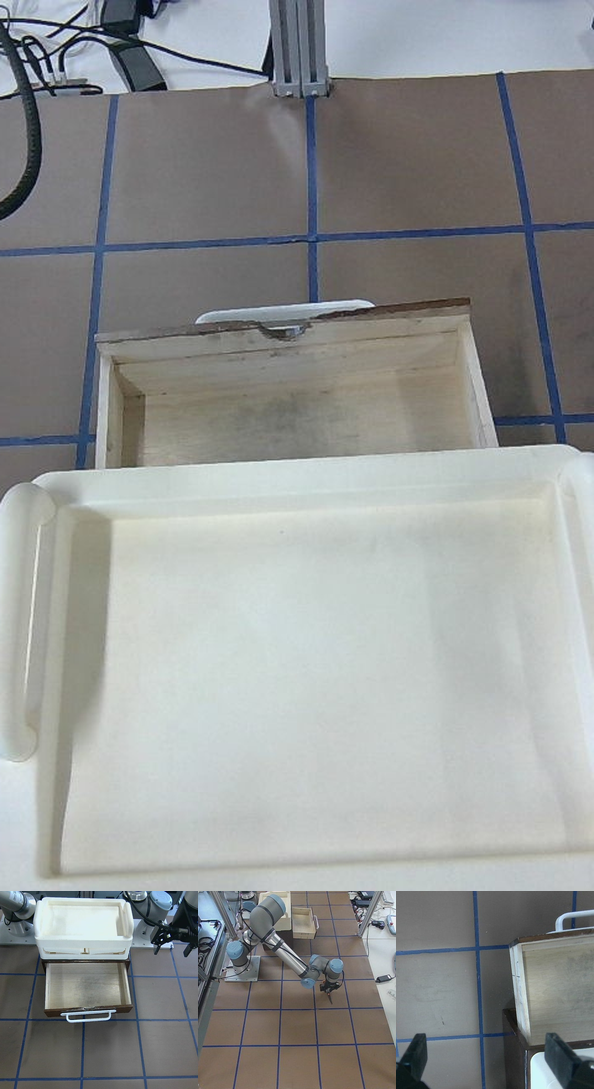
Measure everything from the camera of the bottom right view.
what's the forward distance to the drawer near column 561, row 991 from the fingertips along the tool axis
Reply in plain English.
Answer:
Ignoring sideways offset, the drawer near column 561, row 991 is ahead of the fingertips along the gripper's axis by 246 millimeters.
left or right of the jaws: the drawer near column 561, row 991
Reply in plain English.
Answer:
Relative to the gripper, the drawer near column 561, row 991 is on the right.
